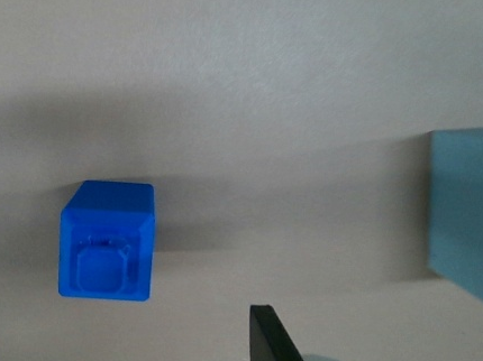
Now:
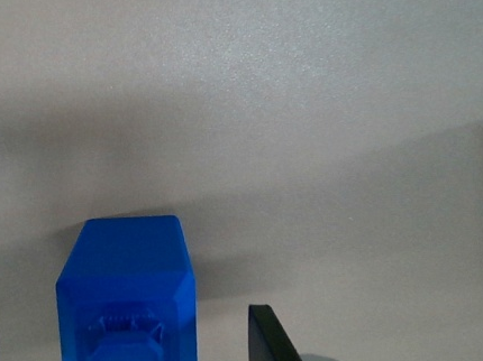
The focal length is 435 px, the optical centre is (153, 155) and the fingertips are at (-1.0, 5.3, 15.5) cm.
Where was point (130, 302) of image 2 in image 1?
[110, 229]
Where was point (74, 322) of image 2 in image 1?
[71, 237]
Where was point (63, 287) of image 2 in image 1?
[65, 214]
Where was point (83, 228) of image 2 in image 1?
[81, 185]
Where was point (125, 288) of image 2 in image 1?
[107, 220]
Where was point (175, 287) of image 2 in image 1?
[141, 222]
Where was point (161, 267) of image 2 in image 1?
[133, 209]
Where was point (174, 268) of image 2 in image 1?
[142, 211]
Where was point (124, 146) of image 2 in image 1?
[117, 129]
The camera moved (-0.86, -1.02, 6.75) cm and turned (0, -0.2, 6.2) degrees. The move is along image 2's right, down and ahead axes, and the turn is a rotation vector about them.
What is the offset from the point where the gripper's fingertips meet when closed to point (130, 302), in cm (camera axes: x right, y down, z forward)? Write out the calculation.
In image 1: (110, 229)
Lens distortion: small
Corrected for the turn = (110, 229) rotated by (0, 0.2, -6.2) degrees = (120, 233)
Parallax in y = 233 - 302 = -69 px
Pixels from centre = 233 - 155 = 78 px
Depth = (focal length · move down - pixels from centre · move ahead) / parallax = (435 · (-1.02) - 78 · 6.75) / (-69) = (-443.7 - 526.5) / (-69) = -970.2 / (-69) = 14.1 cm
Right of the camera = (x - centre x) · depth / focal length = (130 - 153) · 14.1 / 435 = -0.7 cm
Down from the camera = (y - centre y) · depth / focal length = (302 - 155) · 14.1 / 435 = 4.8 cm
Offset = (right, down, depth) - fingertips = (-0.7, 4.8, 14.1) - (-1.0, 5.3, 15.5) = (0.3, -0.5, -1.4) cm
Between the fingers? yes
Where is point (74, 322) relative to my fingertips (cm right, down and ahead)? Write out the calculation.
In image 1: (71, 237)
Lens distortion: small
Corrected for the turn = (71, 237) rotated by (0, 0.2, -6.2) degrees = (82, 245)
Parallax in y = 245 - 322 = -77 px
Pixels from centre = 245 - 155 = 90 px
Depth = (focal length · move down - pixels from centre · move ahead) / parallax = (435 · (-1.02) - 90 · 6.75) / (-77) = (-443.7 - 607.5) / (-77) = -1051.2 / (-77) = 13.7 cm
Right of the camera = (x - centre x) · depth / focal length = (74 - 153) · 13.7 / 435 = -2.5 cm
Down from the camera = (y - centre y) · depth / focal length = (322 - 155) · 13.7 / 435 = 5.3 cm
Offset = (right, down, depth) - fingertips = (-2.5, 5.3, 13.7) - (-1.0, 5.3, 15.5) = (-1.5, 0.0, -1.8) cm
Between the fingers? yes
